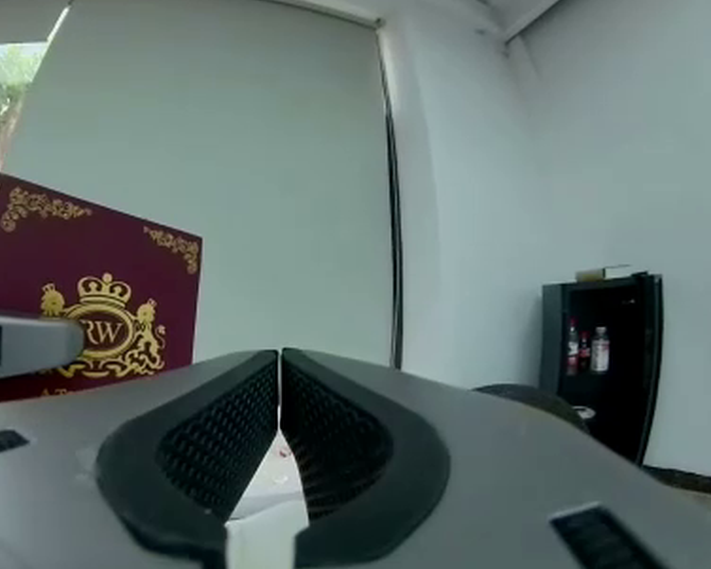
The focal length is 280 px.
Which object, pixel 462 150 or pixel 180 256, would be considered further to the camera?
pixel 462 150

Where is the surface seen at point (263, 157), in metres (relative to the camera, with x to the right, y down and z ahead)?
(-0.353, -0.499, 1.012)

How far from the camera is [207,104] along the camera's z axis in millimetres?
882

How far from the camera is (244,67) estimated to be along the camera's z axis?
944mm

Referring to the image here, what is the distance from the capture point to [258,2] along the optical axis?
0.94 m

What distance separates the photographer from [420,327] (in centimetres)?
122.6

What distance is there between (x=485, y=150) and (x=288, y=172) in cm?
97.6

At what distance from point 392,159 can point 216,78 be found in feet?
2.97

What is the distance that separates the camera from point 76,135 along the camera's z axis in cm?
63.8

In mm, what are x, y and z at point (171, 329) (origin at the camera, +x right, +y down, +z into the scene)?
(-118, 36, 165)

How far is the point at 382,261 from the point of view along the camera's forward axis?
1.29m

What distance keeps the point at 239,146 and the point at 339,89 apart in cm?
60.1

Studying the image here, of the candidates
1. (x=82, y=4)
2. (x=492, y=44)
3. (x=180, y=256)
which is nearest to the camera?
(x=180, y=256)

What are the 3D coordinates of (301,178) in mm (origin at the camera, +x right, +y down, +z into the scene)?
(-210, -429, 1096)

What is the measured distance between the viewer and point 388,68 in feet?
4.21

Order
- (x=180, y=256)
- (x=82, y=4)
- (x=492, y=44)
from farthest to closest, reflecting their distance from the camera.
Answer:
(x=492, y=44), (x=82, y=4), (x=180, y=256)

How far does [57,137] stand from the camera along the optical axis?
598mm

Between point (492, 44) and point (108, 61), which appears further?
point (492, 44)

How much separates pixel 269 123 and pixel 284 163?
0.19 meters

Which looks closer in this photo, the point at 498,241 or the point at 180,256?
the point at 180,256

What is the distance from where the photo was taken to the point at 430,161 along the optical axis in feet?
3.73

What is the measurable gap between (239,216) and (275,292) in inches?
12.64

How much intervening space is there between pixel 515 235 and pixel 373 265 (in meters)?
0.74
